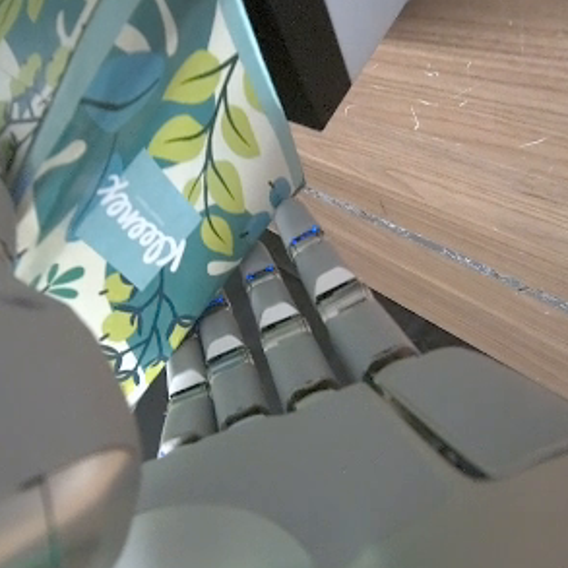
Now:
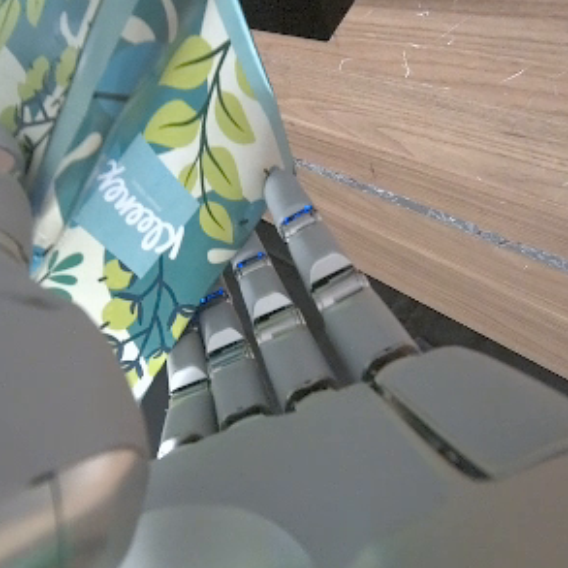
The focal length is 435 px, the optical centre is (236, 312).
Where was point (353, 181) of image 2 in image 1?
[363, 213]
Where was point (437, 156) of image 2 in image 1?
[450, 203]
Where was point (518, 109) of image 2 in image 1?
[538, 174]
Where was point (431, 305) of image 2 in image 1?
[446, 329]
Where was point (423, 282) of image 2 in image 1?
[438, 309]
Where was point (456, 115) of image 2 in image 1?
[470, 171]
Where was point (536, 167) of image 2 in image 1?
[558, 228]
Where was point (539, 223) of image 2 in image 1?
[562, 278]
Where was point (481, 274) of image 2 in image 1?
[499, 312]
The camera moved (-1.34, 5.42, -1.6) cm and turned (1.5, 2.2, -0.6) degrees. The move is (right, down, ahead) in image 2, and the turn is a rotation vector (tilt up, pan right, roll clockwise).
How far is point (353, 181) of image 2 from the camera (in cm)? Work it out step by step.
In image 1: (363, 213)
Lens distortion: small, but non-square pixels can throw off triangulation
Depth by eye ≈ 50.6 cm
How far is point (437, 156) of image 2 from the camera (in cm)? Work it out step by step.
In image 1: (450, 203)
Lens distortion: small, but non-square pixels can throw off triangulation
Depth by eye ≈ 37.0 cm
